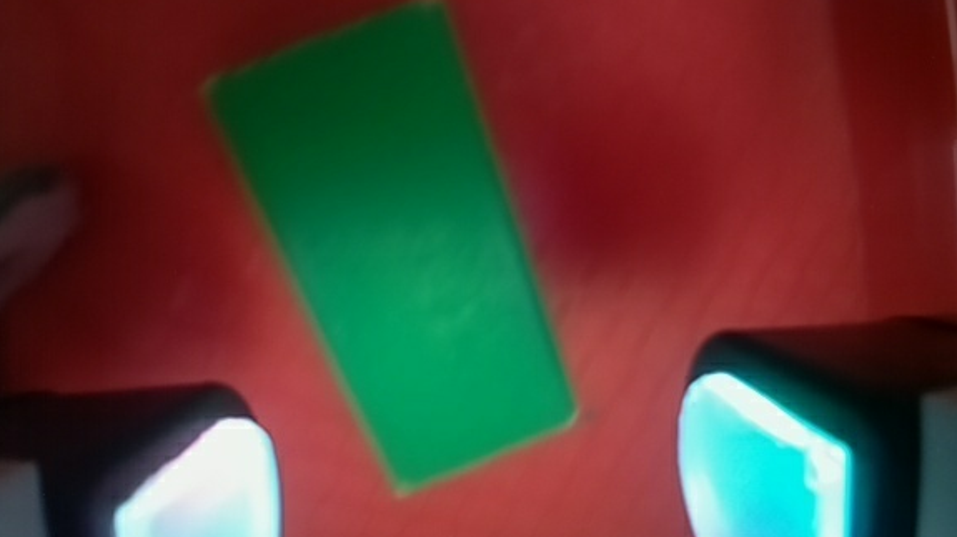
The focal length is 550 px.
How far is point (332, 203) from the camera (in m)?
0.079
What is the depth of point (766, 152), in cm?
9.7
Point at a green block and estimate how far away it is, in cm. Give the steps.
Position in the image: (390, 236)
Edge pixels: (298, 291), (511, 203)
Apparent span = √((511 − 298)² + (291 − 203)²) = 230 px
Real span ≈ 3.5 cm
Depth = focal length × real span / apparent span = 550 × 3.5 / 230 = 8.4 cm
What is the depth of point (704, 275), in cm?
10.0
